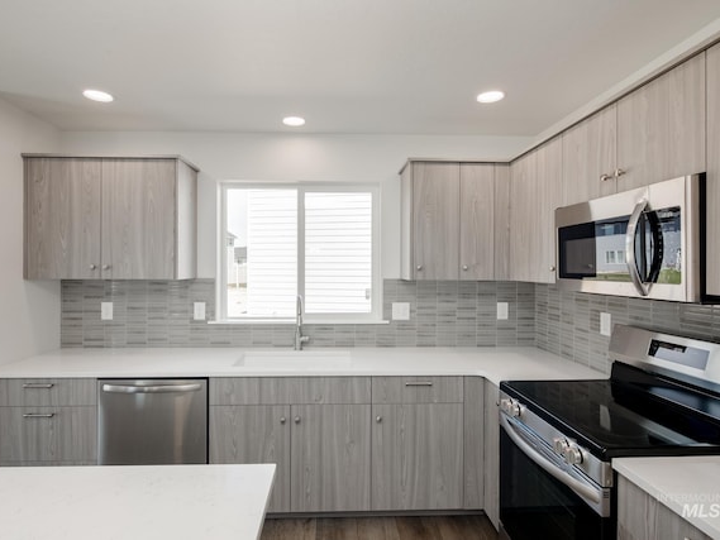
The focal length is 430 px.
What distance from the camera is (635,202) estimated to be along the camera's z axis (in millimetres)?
1550

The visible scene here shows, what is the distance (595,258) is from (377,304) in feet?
5.07

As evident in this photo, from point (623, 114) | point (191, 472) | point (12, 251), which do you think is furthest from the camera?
point (12, 251)

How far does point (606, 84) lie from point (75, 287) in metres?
3.44

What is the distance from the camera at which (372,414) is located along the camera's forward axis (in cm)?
237

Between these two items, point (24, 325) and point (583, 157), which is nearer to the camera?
point (583, 157)

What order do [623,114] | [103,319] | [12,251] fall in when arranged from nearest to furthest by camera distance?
[623,114]
[12,251]
[103,319]

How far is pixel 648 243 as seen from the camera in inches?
57.2

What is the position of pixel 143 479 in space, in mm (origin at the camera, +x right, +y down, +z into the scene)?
(-566, 549, 1103)

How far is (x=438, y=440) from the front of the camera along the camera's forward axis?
7.83 ft

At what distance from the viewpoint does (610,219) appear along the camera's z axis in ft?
5.58

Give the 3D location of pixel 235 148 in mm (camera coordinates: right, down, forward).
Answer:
(-862, -844, 2950)

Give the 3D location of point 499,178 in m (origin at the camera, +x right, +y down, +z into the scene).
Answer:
(0.88, -0.58, 2.75)

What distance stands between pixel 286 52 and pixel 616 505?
6.69 ft

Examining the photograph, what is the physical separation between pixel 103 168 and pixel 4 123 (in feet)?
1.74

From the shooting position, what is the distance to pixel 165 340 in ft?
9.49

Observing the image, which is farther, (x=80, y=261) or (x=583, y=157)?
(x=80, y=261)

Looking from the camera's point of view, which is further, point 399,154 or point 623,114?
point 399,154

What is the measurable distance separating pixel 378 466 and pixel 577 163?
6.05 ft

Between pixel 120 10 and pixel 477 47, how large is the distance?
4.63 feet

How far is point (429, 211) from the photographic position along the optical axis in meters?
2.72

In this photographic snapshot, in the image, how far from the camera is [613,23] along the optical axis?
5.52 ft

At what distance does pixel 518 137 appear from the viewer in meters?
3.10
